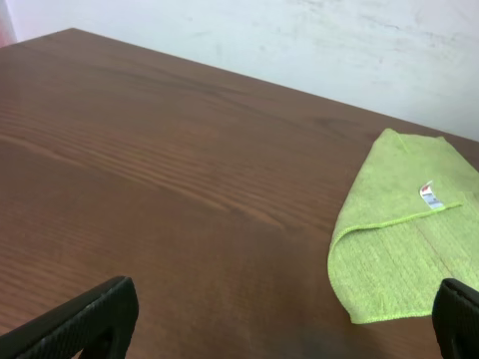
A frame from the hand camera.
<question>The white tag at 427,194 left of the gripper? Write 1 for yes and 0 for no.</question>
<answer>0</answer>
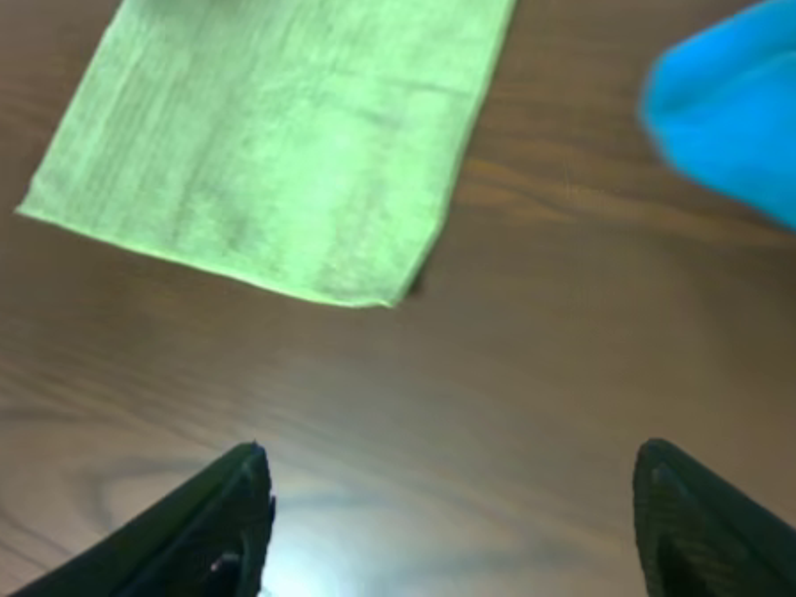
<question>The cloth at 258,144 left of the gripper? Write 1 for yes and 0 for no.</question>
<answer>1</answer>
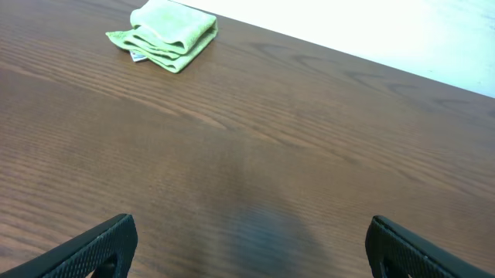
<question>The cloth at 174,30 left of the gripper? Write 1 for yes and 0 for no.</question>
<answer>1</answer>
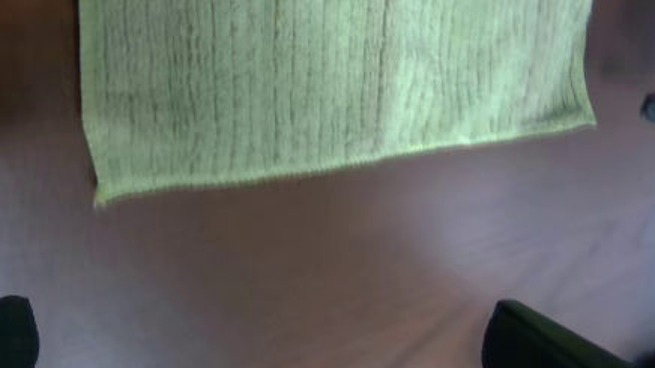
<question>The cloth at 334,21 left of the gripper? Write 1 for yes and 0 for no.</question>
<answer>0</answer>
